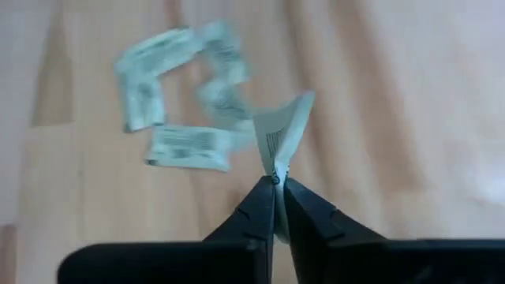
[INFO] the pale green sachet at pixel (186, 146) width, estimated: 3.1 cm
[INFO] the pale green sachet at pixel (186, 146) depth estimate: 19.3 cm
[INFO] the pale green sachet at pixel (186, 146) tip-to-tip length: 5.8 cm
